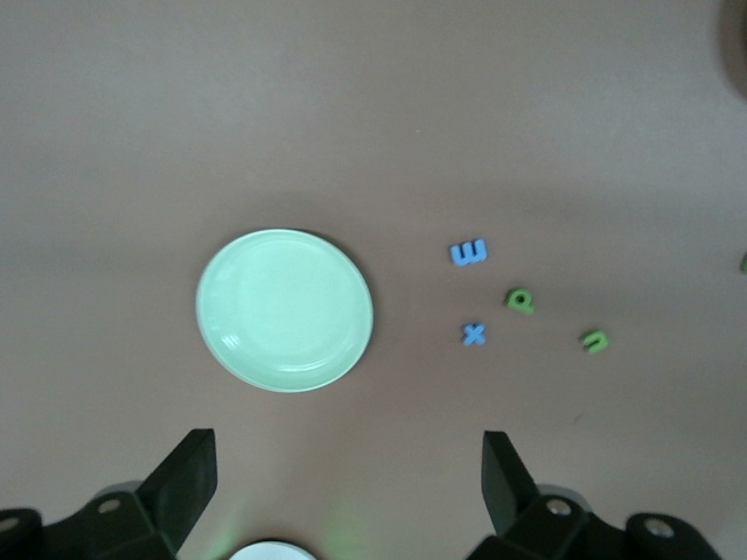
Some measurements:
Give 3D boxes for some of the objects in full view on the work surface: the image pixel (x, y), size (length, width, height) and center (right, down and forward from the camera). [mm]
1. mint green plate: [283, 310]; [198, 192, 22]; [-102, 39, 531] mm

